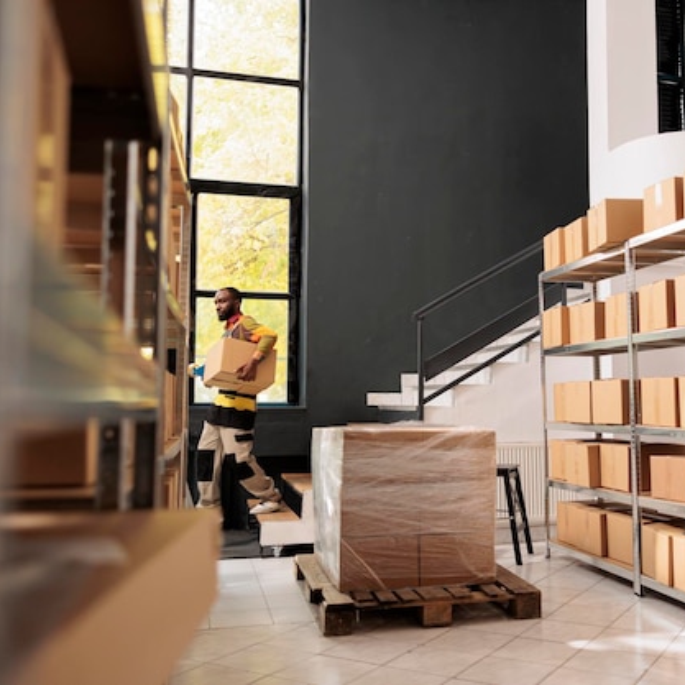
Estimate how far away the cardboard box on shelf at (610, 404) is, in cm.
538.3
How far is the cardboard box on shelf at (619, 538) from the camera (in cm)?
528.9
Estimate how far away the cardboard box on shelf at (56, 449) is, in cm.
108.0
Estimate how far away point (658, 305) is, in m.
4.895
